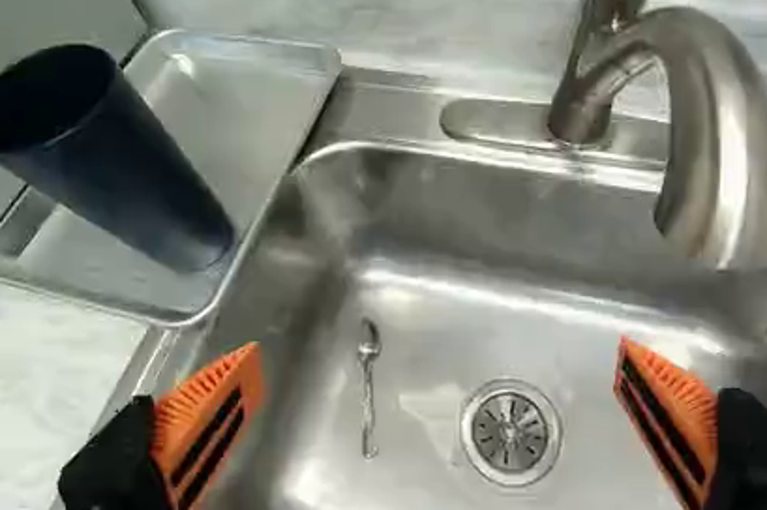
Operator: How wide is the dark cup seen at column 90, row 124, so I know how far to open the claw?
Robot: Just about 81 millimetres.
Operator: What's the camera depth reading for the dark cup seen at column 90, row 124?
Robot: It's about 241 millimetres away.
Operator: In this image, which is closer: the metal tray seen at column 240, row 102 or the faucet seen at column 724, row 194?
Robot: The faucet, I think.
